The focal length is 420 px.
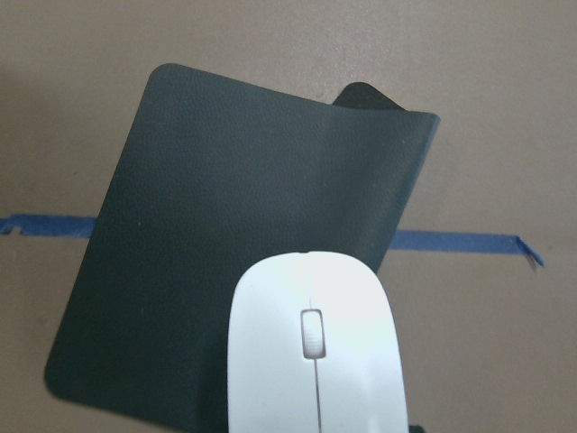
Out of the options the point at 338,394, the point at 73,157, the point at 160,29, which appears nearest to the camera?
the point at 338,394

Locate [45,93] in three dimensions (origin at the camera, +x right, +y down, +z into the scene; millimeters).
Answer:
(-120, -62, 207)

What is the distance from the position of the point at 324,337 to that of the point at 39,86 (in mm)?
185

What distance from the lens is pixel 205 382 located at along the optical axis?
0.182m

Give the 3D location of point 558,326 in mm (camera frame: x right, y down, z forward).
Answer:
(133, 53, 206)

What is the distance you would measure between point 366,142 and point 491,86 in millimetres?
84

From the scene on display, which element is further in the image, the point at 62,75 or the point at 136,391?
the point at 62,75

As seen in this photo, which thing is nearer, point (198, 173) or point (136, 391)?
point (136, 391)

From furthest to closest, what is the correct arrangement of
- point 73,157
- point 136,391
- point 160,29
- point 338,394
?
point 160,29 → point 73,157 → point 136,391 → point 338,394

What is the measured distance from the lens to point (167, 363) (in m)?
0.182

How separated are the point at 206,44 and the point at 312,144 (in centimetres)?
7.8

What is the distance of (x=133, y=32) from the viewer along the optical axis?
219mm

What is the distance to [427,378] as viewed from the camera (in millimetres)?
194

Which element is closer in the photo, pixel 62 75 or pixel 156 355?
pixel 156 355

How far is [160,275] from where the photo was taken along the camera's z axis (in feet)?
0.626

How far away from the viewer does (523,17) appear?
246 mm

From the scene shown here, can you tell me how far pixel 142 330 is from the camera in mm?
185

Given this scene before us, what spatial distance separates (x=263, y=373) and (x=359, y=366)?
3.0 cm

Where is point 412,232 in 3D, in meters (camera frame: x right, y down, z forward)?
(0.061, 0.007, 0.209)

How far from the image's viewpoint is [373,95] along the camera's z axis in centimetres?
22.3

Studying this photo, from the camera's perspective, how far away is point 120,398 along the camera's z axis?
178mm

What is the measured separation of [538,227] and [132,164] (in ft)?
0.680

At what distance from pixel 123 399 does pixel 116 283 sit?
49mm
